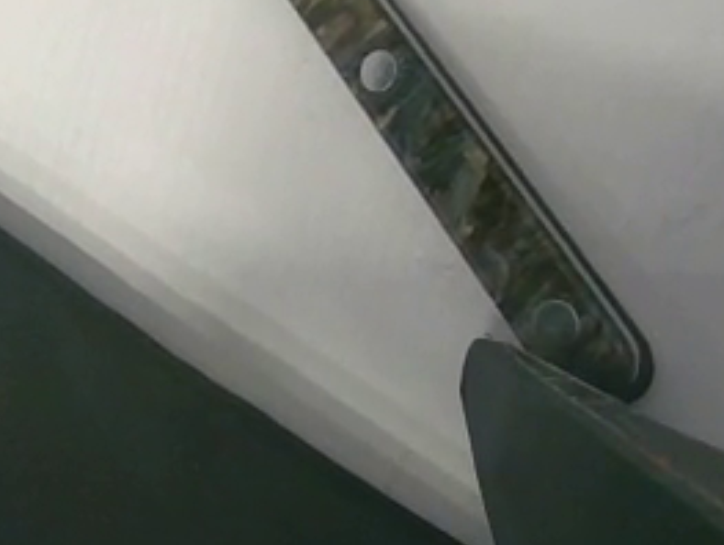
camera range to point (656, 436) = 11cm.
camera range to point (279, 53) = 19cm.
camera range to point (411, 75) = 16cm.
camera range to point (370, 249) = 17cm.
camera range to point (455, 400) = 16cm.
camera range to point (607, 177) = 15cm.
